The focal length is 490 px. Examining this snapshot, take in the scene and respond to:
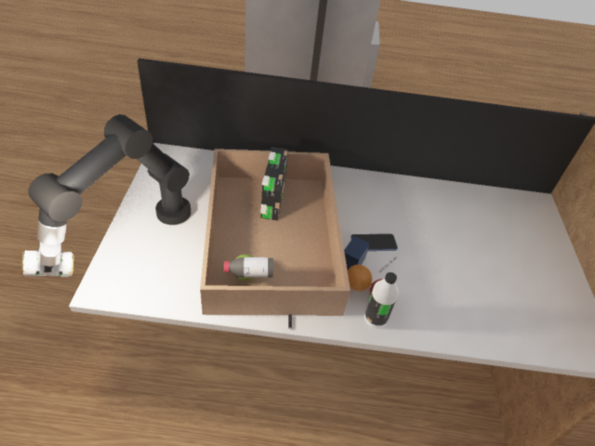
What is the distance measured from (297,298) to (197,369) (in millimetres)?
969

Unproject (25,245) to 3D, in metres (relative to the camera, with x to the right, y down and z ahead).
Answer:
(-1.377, 0.115, 2.467)

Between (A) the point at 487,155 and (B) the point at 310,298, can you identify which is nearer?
(B) the point at 310,298

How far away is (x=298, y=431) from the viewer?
1942 millimetres

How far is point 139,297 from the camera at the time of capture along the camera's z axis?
1379 mm

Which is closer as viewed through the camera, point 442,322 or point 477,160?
point 442,322

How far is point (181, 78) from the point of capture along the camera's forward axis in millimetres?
1669

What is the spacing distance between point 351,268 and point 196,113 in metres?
0.813

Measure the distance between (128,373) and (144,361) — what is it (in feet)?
0.257

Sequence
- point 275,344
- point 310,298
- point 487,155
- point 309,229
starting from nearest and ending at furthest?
point 310,298
point 309,229
point 487,155
point 275,344

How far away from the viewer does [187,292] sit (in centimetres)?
140.7

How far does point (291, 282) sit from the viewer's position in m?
1.463

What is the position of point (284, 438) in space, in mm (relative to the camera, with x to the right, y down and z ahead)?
(-53, 848, 1919)

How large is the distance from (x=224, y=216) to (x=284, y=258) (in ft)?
0.878

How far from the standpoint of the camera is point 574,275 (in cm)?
159.0

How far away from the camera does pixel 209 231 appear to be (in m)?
1.417

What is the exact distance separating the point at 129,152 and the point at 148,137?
6.5 cm

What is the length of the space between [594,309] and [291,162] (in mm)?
1079

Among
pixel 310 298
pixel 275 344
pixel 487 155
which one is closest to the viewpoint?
pixel 310 298

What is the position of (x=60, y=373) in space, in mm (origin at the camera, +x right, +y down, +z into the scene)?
(-982, 623, 2021)

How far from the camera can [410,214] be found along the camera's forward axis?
172.4 cm

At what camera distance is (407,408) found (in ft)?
6.726

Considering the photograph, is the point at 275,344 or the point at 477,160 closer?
the point at 477,160
